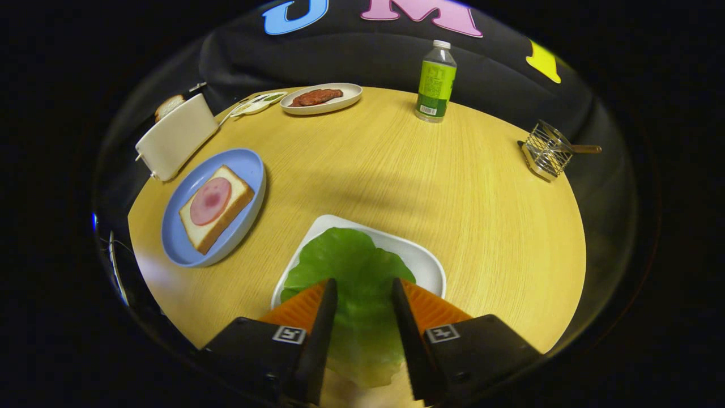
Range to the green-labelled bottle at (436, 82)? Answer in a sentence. The range from the camera to the green-labelled bottle at (436, 82) is 226 mm.
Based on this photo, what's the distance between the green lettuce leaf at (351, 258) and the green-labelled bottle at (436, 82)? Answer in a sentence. In the real scene, the green lettuce leaf at (351, 258) and the green-labelled bottle at (436, 82) are separated by 335 mm, point to point.
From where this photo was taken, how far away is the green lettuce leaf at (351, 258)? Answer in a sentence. The camera is separated from the green lettuce leaf at (351, 258) by 153 mm.
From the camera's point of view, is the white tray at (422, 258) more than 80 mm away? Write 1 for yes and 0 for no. 1
